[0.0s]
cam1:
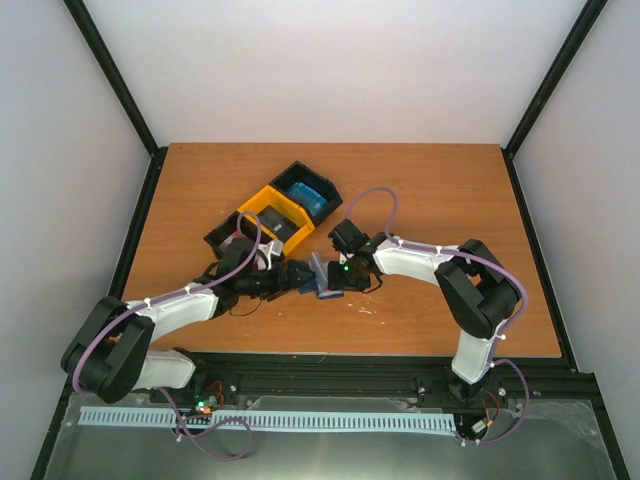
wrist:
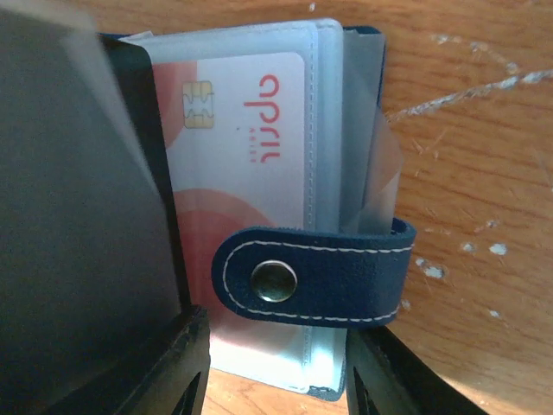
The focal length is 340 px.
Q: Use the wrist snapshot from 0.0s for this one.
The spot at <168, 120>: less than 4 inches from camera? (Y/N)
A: Y.
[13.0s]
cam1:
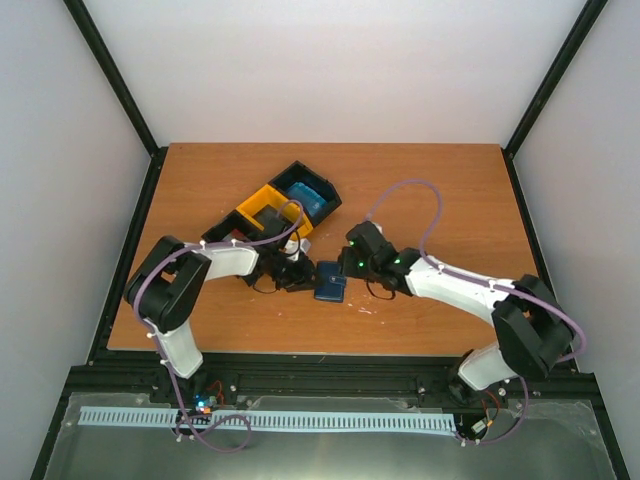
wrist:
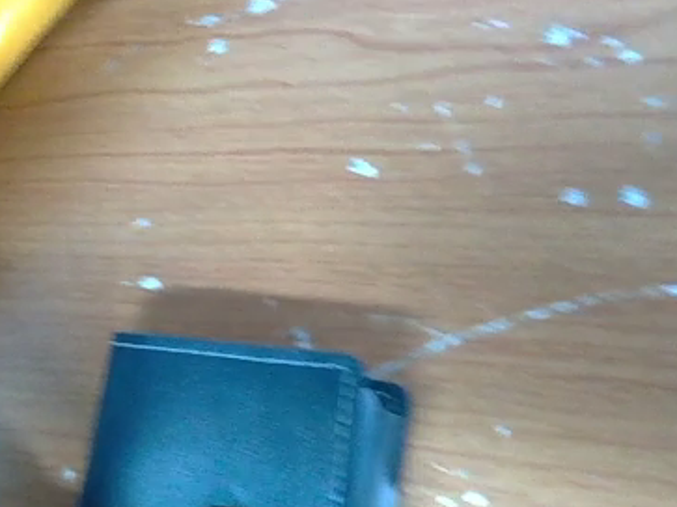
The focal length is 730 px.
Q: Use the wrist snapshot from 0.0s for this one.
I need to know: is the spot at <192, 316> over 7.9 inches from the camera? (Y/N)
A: N.
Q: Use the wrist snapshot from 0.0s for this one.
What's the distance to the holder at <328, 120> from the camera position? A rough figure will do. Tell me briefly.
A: 3 inches or so.
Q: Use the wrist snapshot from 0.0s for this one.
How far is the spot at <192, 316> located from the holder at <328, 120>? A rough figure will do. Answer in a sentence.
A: I'd say 2 inches.
